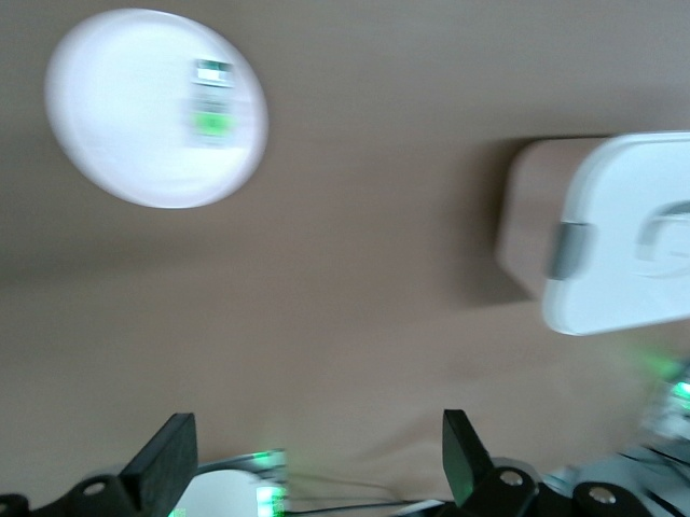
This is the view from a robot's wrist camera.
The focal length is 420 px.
Question: Is it the pale pink plate at (118, 129) or the surface at (587, 347) that's closer to the camera?
Answer: The pale pink plate at (118, 129).

Question: Depth reading at the surface at (658, 136) (cm)?
Answer: Around 45 cm.

Question: Is the white box at (620, 232) less than 60 cm from the camera? (yes/no)
Answer: Yes.

